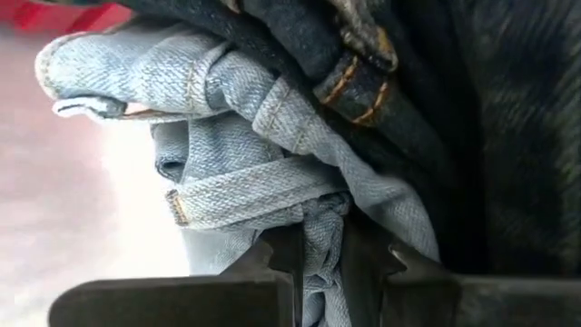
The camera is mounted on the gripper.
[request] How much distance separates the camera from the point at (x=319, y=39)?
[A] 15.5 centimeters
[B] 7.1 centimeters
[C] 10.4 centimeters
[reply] B
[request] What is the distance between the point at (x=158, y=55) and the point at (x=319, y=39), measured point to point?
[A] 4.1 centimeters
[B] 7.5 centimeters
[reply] A
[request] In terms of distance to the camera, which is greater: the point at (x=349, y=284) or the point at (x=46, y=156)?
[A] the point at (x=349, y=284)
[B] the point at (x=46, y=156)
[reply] B
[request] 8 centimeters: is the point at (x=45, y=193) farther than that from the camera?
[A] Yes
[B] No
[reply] A
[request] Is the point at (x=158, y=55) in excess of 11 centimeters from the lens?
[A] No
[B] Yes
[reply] A
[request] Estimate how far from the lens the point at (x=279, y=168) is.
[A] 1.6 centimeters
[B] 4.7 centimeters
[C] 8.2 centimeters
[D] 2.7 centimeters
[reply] C
